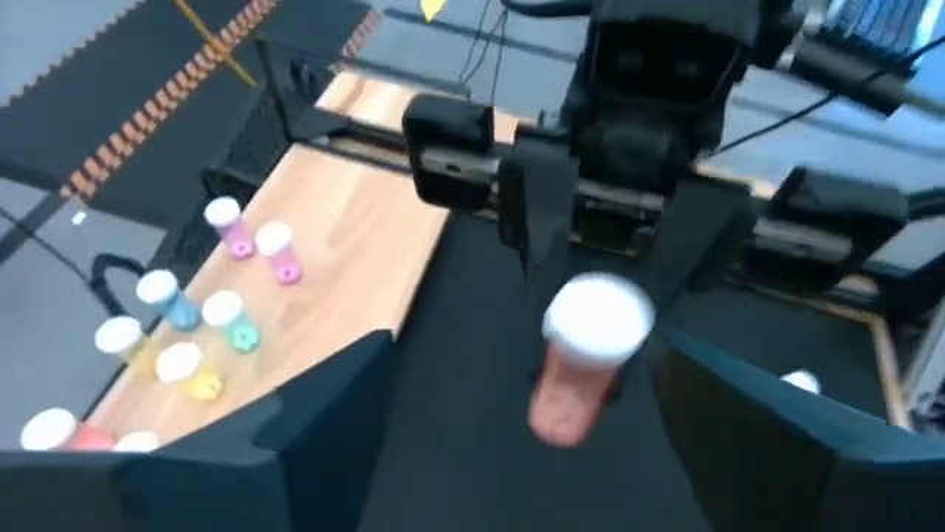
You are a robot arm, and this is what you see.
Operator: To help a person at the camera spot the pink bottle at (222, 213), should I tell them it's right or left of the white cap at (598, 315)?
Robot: left
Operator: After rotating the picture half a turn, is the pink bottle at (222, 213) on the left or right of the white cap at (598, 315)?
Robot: right
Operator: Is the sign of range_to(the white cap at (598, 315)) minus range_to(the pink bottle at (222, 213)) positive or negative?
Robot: negative
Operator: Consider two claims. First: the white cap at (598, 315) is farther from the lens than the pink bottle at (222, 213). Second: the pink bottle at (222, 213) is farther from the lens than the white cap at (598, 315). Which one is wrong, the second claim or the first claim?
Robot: the first claim
